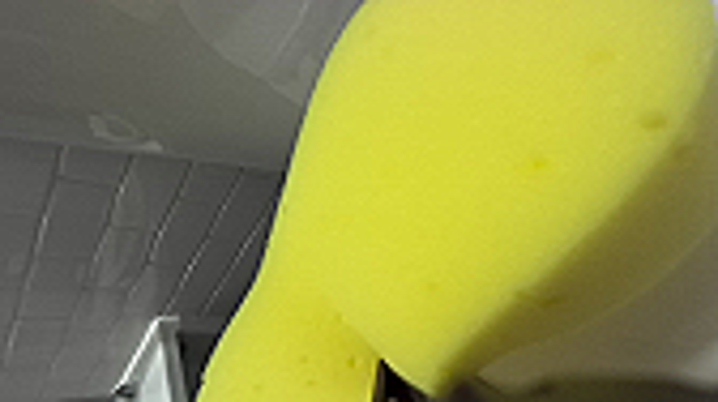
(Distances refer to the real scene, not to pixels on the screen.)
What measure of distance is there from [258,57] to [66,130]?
0.173 metres

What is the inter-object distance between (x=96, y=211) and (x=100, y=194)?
34 millimetres

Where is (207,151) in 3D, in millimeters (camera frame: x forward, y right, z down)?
(375, -142, -53)

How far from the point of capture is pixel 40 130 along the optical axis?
0.304 meters

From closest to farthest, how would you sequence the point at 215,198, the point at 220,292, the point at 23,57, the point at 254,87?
the point at 23,57, the point at 254,87, the point at 215,198, the point at 220,292

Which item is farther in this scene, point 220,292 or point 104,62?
point 220,292

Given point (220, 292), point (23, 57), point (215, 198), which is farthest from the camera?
point (220, 292)

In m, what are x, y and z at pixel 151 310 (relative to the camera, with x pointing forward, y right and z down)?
(0.758, -0.402, 0.216)

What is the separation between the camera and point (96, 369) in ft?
2.678

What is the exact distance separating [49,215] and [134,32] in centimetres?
40.7

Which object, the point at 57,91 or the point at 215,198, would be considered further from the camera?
the point at 215,198

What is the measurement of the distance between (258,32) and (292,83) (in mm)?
52

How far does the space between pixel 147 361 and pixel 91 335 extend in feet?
0.403

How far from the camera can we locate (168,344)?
29.79 inches

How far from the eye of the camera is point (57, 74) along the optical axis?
27.5 cm

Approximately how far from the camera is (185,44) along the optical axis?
292 mm

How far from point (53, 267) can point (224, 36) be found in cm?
53.6

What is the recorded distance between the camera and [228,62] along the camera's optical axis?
0.312 meters

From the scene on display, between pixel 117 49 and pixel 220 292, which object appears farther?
pixel 220 292

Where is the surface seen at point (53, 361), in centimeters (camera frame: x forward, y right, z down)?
(74.3, -59.3, 31.5)

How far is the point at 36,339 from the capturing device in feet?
2.256

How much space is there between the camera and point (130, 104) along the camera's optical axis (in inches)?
12.28

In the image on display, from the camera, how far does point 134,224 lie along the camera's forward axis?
603 millimetres
